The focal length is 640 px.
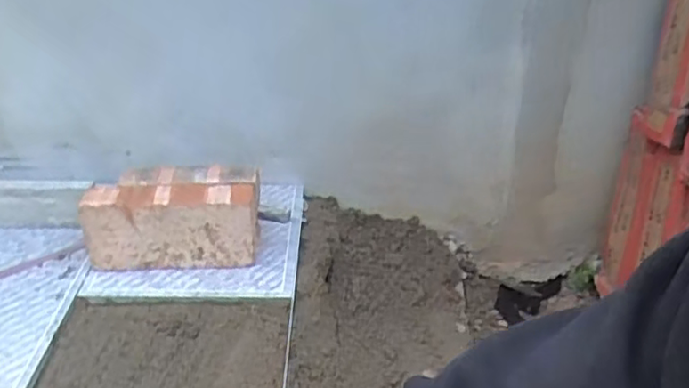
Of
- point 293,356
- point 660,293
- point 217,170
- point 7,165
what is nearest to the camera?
point 660,293

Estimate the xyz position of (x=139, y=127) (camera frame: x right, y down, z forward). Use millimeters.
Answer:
(-354, -115, 1094)

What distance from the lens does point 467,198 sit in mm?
1082

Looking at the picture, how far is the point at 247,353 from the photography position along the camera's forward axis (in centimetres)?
78.9

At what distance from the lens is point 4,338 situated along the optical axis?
789 millimetres

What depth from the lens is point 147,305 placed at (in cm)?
85.4

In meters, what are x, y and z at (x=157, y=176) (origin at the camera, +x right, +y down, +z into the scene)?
(-0.263, -0.024, 0.889)

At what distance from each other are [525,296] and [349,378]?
1.247 ft

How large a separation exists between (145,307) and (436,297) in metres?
0.444

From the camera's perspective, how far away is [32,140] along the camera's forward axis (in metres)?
1.055

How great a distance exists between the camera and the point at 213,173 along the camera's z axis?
35.77 inches

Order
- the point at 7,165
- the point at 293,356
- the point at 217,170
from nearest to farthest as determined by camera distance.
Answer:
1. the point at 293,356
2. the point at 217,170
3. the point at 7,165

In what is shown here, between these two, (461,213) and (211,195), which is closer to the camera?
(211,195)

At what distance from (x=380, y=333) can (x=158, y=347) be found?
0.323 m

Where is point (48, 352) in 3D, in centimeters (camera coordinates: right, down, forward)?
(-36.7, 19.7, 78.4)

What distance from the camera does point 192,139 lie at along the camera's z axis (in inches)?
43.95

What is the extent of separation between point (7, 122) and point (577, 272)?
1003 mm

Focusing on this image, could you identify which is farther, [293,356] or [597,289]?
[597,289]

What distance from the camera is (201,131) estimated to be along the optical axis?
1.104 metres

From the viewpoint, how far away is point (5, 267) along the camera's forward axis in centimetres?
90.3

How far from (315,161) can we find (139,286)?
23.94 inches

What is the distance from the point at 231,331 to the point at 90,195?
262mm

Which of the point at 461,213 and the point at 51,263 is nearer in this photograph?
the point at 51,263
